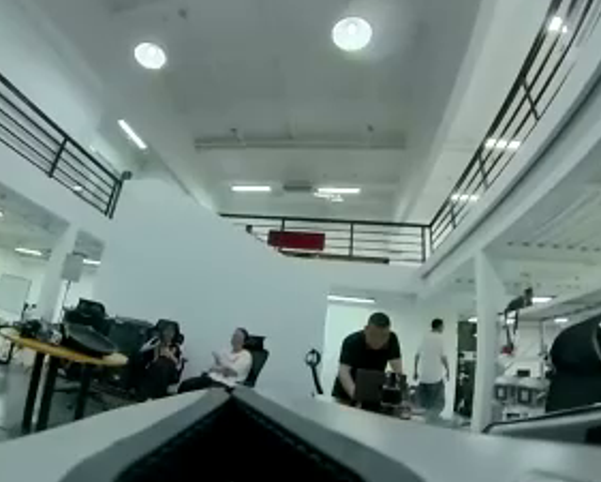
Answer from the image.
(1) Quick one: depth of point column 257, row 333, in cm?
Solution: approximately 428.5 centimetres
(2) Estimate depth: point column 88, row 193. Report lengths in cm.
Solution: approximately 462.8 centimetres
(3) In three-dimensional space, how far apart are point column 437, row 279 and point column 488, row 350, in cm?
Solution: approximately 203.0 centimetres
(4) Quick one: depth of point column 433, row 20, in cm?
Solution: approximately 432.9 centimetres
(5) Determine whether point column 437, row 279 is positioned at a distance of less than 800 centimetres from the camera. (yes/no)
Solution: yes
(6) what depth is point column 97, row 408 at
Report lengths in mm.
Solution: approximately 2658 millimetres
